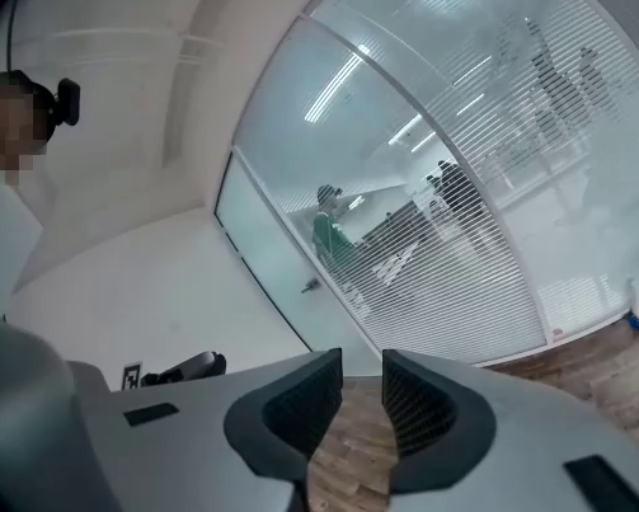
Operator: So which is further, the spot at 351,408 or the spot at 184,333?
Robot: the spot at 184,333
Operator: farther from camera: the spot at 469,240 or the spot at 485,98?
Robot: the spot at 469,240
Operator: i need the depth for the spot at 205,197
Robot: 1952 mm
